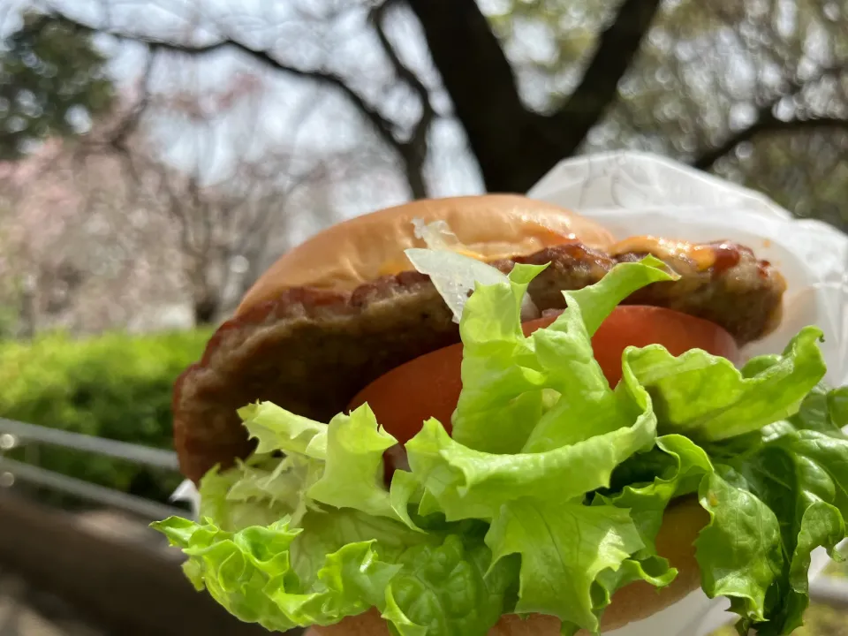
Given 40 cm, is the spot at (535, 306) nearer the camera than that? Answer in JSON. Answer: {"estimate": true}
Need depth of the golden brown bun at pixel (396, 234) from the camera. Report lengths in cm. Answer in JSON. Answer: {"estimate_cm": 17.7}
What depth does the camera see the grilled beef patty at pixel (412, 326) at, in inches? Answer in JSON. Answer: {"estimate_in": 6.5}
